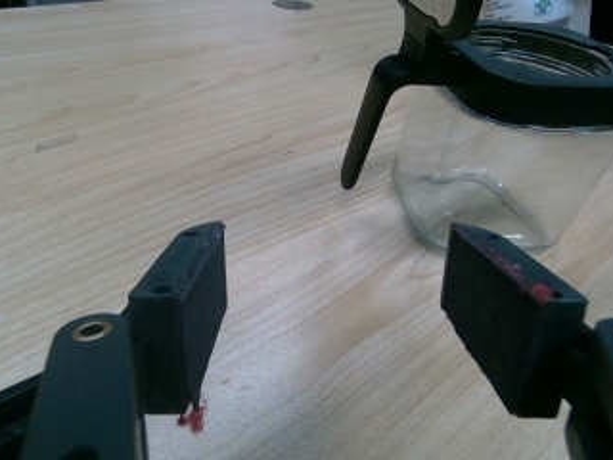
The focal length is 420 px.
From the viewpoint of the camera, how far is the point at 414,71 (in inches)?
6.09

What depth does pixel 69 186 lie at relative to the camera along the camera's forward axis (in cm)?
20.2

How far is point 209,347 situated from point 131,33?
373 mm

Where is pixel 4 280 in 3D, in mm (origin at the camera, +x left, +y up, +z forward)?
(117, -20, 156)

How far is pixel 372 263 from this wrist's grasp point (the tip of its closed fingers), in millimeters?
74

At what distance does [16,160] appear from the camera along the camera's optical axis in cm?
21.4

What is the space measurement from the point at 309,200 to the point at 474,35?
10.5 cm

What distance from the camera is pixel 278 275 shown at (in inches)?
6.82

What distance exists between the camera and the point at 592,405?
0.202 feet

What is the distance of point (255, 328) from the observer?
0.15 meters

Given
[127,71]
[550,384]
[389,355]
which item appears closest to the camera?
[550,384]

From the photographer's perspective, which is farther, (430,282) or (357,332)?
(430,282)

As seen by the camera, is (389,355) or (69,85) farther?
(69,85)

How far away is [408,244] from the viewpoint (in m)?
0.20

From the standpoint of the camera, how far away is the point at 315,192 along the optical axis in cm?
21.8

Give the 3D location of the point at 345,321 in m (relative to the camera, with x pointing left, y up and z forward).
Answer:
(-0.015, -0.035, 0.159)

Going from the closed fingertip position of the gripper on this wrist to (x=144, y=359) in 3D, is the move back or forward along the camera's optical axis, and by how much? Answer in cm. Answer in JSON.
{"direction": "back", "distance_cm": 4.3}

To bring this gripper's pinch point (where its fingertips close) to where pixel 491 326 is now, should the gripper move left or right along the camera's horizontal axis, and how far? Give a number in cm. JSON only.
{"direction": "right", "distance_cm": 2.9}

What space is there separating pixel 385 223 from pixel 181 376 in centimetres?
14.9

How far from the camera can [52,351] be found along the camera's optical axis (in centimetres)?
6.1

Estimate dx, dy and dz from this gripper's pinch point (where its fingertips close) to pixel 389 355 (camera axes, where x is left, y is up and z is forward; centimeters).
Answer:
(-2.3, -3.8, 3.6)

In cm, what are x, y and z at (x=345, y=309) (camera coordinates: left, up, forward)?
(-1.5, -3.1, 16.3)

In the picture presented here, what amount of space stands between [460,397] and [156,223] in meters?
0.14

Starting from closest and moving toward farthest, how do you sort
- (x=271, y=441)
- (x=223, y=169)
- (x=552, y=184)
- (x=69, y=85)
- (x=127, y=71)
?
(x=271, y=441)
(x=552, y=184)
(x=223, y=169)
(x=69, y=85)
(x=127, y=71)

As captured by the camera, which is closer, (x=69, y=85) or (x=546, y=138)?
(x=546, y=138)

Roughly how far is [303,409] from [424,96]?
0.453ft

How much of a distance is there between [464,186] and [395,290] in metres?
0.05
